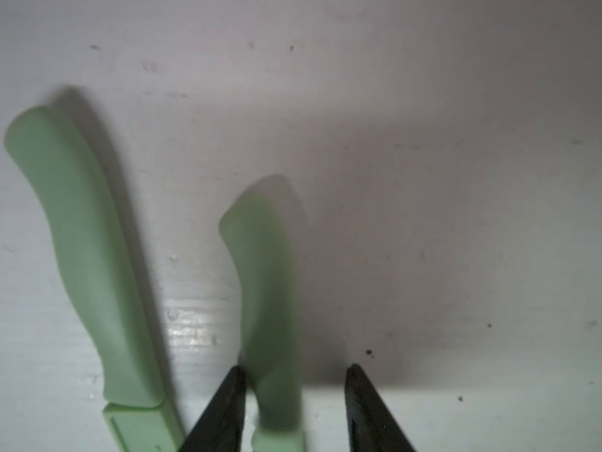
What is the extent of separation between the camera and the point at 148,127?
7.4cm

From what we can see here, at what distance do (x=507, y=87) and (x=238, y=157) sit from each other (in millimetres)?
82

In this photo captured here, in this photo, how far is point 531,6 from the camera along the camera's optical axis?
0.08 m

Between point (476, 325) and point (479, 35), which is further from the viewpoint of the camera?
point (476, 325)

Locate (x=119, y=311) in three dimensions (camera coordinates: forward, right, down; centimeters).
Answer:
(7.7, -5.3, 2.3)

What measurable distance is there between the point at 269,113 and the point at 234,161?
16 millimetres

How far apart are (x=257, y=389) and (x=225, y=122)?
82 millimetres

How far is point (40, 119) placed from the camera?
6.5 cm

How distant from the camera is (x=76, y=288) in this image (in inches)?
2.92

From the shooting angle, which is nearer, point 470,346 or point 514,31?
point 514,31

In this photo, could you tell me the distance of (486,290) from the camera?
9.6cm

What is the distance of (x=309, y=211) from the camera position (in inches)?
3.33

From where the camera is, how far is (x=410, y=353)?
0.325ft

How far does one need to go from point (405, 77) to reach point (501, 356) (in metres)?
0.10

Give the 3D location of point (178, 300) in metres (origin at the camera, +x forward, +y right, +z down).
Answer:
(0.087, -0.040, 0.023)

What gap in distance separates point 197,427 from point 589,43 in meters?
0.15

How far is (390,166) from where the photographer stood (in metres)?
0.08

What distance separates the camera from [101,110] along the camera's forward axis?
72 millimetres

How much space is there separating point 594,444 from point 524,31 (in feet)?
0.49

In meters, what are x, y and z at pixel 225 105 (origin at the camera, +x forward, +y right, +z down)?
(0.075, -0.021, -0.032)
